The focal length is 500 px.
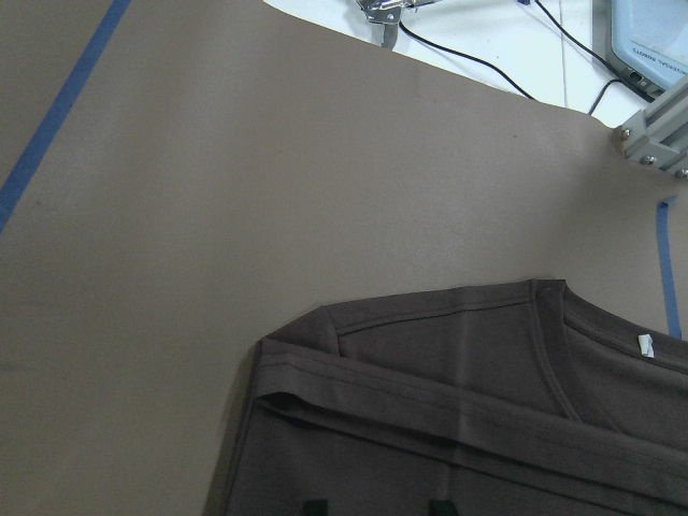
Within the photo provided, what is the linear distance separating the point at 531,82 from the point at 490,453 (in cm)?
44.6

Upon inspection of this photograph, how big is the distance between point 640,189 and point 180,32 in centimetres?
34.6

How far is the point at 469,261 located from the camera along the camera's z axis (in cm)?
30.8

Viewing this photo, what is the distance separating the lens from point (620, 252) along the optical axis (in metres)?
0.346

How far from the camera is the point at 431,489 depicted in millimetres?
244

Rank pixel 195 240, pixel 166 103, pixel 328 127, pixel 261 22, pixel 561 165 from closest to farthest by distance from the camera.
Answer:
pixel 195 240, pixel 166 103, pixel 328 127, pixel 261 22, pixel 561 165

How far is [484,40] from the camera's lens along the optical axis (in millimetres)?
569

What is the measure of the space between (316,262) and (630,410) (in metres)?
0.205

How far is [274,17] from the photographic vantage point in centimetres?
34.8

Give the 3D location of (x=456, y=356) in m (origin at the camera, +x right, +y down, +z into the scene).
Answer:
(0.062, 0.053, 0.279)

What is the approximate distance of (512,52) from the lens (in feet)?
1.883

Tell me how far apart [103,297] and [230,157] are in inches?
4.16

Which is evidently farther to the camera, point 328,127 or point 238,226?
point 328,127

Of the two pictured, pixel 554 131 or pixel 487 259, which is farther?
pixel 554 131

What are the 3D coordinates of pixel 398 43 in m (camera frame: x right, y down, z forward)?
(0.057, -0.229, 0.527)

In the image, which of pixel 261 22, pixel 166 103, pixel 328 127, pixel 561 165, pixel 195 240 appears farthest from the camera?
pixel 561 165

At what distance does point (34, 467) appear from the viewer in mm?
205

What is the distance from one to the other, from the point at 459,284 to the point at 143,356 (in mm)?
178

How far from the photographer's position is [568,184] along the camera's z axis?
1.180ft

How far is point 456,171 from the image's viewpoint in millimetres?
335

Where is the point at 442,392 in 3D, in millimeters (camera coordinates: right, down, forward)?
(52, 70, 267)

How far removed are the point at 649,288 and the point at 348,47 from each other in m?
0.267
